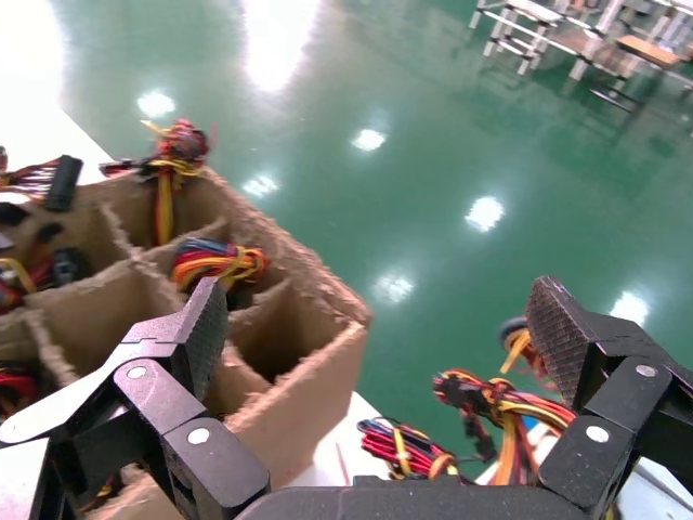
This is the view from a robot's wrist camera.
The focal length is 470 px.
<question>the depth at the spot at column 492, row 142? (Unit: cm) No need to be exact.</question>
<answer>about 264 cm</answer>
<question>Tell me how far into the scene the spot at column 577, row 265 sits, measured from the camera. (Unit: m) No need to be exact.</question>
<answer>about 2.14 m</answer>
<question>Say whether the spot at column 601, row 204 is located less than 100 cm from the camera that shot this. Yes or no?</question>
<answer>no</answer>
